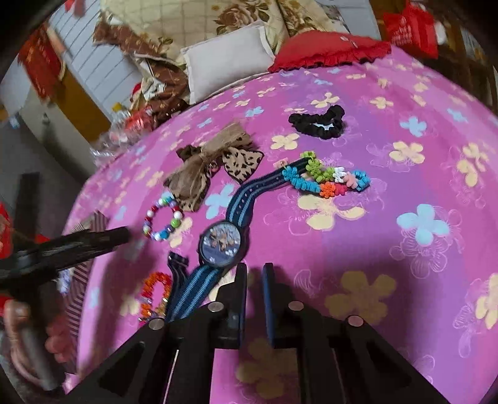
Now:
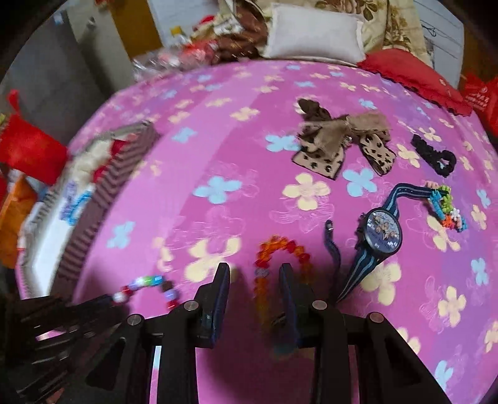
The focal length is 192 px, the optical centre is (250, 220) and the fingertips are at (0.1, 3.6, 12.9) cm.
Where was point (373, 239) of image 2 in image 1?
[208, 254]
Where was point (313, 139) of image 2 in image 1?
[177, 185]
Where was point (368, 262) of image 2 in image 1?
[205, 278]
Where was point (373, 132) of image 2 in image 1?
[227, 146]
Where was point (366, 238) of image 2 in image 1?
[202, 256]
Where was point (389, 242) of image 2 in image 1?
[227, 251]
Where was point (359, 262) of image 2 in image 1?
[194, 282]
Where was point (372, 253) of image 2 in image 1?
[214, 267]
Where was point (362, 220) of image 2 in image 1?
[200, 241]
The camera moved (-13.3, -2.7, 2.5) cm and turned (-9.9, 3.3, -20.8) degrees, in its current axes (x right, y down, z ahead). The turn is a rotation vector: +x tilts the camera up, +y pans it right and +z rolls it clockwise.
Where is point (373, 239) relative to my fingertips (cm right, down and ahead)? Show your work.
In image 1: (208, 254)
Lens distortion: too large to triangulate
Depth by eye ≈ 11.9 cm
Right of the camera ≈ 8.9 cm
Down from the camera ≈ 1.4 cm
From the fingertips = (right, down, depth) - fingertips = (8.9, 1.4, 11.9) - (0.1, 3.6, 12.9) = (8.8, -2.2, -1.0) cm
Would closing now pinch that exact spot? no
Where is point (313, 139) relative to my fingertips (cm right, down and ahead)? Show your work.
In image 1: (177, 185)
Lens distortion: too large to triangulate
Depth by eye ≈ 16.9 cm
Right of the camera ≈ 6.1 cm
Down from the camera ≈ -7.9 cm
From the fingertips = (right, down, depth) - fingertips = (6.1, -7.9, 16.9) - (0.1, 3.6, 12.9) = (6.0, -11.5, 4.0) cm
Would closing now pinch that exact spot? no
